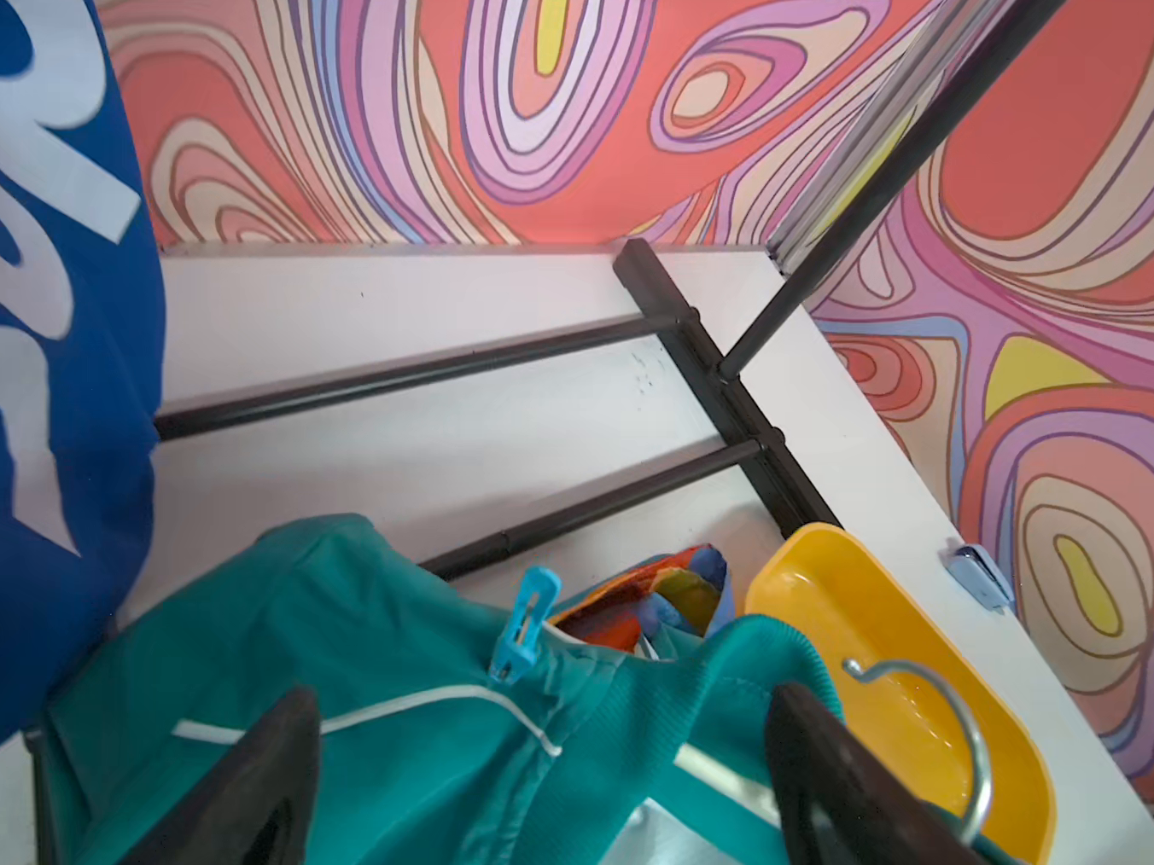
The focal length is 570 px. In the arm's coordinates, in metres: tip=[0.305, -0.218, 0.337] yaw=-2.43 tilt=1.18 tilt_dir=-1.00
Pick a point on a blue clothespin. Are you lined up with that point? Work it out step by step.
Blue clothespin: at (541, 587)
Going straight down, the gripper lands at: (436, 795)
Gap right in the picture ~ 0.021 m
Gap up in the picture ~ 0.048 m
Picture right, in the arm's axes = (cos(yaw), sin(yaw)) = (cos(-2.43), sin(-2.43)) = (-0.757, -0.653)
Picture up, in the arm's axes = (-sin(yaw), cos(yaw)) = (0.653, -0.757)
Move = gap right * picture right + gap up * picture up = 0.021 * (-0.757, -0.653) + 0.048 * (0.653, -0.757) = (0.015, -0.050) m
Target = tip + move = (0.305, -0.218) + (0.015, -0.050) = (0.320, -0.268) m
Length of the move = sqrt(0.015**2 + (-0.050)**2) = 0.052 m
Lined up (within 0.02 m)? 0.052 >= 0.02, so no
